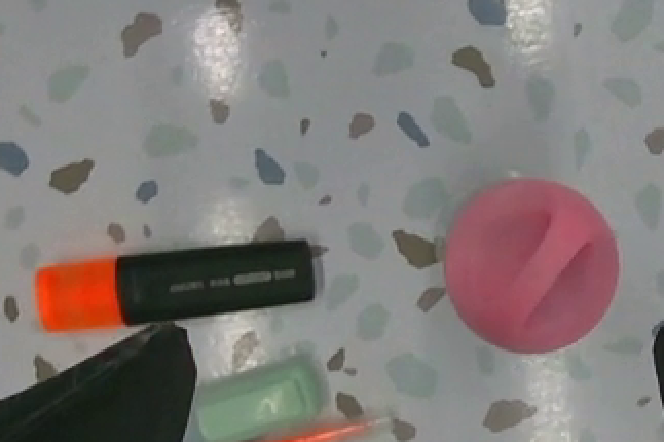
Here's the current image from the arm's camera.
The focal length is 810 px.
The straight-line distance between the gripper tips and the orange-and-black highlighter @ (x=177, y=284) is 7.1 inches.
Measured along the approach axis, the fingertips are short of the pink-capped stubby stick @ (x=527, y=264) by 1.2 inches.
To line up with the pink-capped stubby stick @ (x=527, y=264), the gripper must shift right.
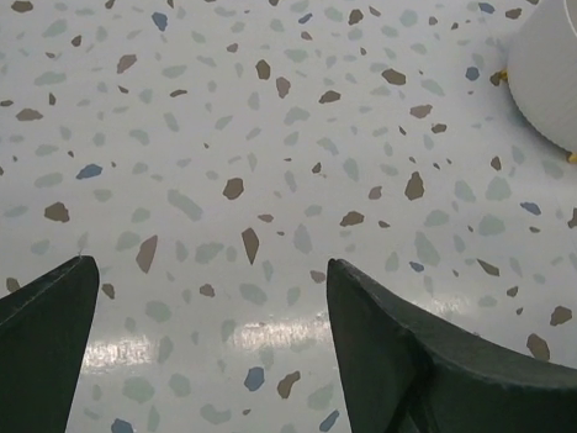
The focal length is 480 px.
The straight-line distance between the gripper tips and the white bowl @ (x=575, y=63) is 12.4 inches.
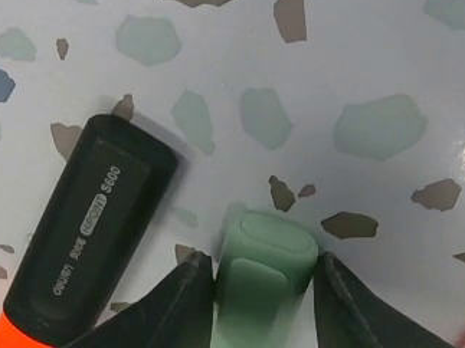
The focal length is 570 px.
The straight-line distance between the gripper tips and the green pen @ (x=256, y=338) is 0.8 inches.
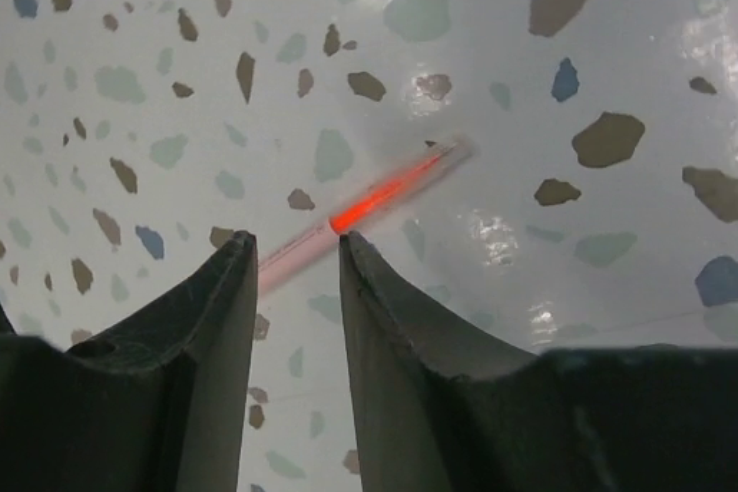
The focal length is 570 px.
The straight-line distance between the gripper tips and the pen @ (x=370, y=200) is 2.2 inches.
